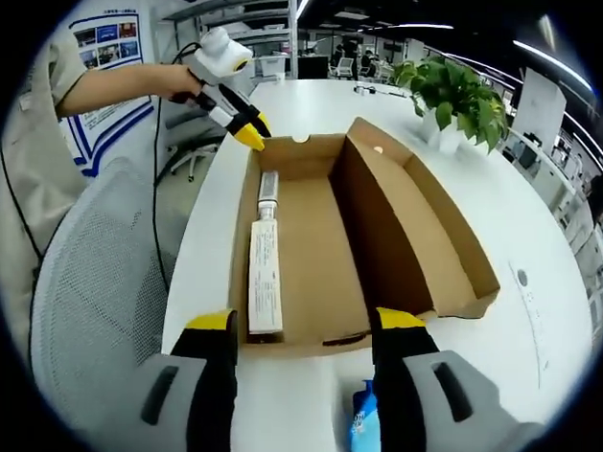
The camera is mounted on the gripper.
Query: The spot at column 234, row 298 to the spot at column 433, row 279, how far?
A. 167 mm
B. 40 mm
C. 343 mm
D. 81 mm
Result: A.
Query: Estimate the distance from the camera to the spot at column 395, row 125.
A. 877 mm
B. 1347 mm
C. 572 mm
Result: C.
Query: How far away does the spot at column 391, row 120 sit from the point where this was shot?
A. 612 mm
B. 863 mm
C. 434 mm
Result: A.
